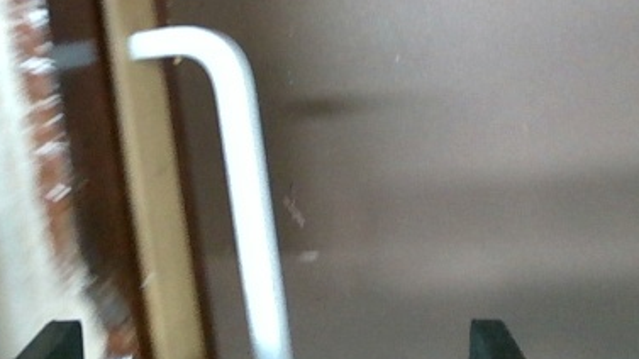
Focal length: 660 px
How close are the fingertips to the handle at column 255, row 231, distance-wise (centimetres)? Digits only.
Answer:
3
